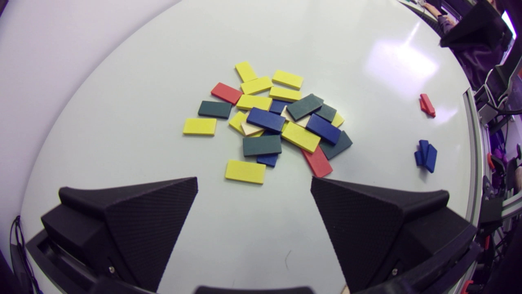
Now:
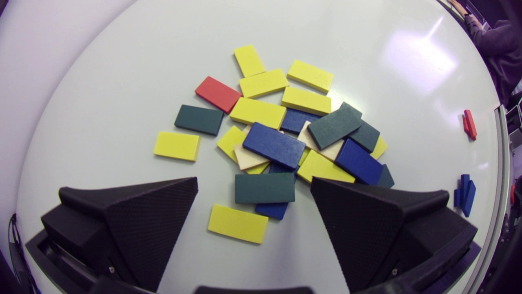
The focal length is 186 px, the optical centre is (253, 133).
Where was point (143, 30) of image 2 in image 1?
[159, 49]
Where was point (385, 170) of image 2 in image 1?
[344, 134]
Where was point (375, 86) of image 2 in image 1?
[334, 83]
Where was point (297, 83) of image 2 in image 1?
[279, 84]
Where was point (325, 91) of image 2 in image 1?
[298, 88]
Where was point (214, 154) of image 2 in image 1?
[227, 130]
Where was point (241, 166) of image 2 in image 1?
[246, 133]
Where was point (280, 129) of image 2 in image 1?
[269, 111]
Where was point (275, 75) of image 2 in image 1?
[264, 80]
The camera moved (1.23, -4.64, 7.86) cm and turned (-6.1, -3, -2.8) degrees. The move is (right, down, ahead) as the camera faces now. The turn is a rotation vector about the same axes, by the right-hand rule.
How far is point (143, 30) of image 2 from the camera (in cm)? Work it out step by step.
In image 1: (159, 49)
Lens distortion: too large to triangulate
Estimated depth ≈ 22.6 cm
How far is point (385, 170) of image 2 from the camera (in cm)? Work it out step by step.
In image 1: (344, 134)
Lens distortion: too large to triangulate
Estimated depth ≈ 12.6 cm
